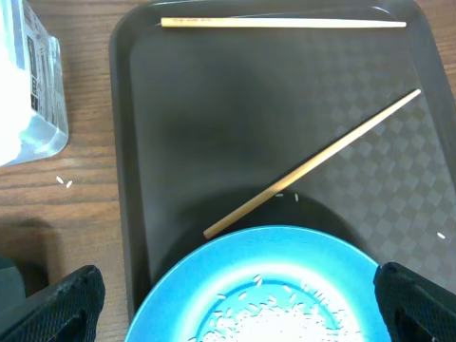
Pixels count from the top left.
### how far in front of the tool tip is the shallow black rectangular tray at 237,99, along the approach
Measure in centimeters. Reply in plain English.
20.8 cm forward.

### Report the distance the large blue bowl at 283,270 lies ahead of the fingertips along the gripper's heading. Measure in centimeters. Reply in plain English.
Still 11.1 cm.

### Alignment to the shallow black rectangular tray at 237,99, two components please: lateral and vertical. Measure in centimeters. Reply in plain English.
You'd go 0.3 cm left and 0.8 cm up.

### Do we move right or left to line up with the large blue bowl at 283,270? Reply in plain English.
Right, judging by the image.

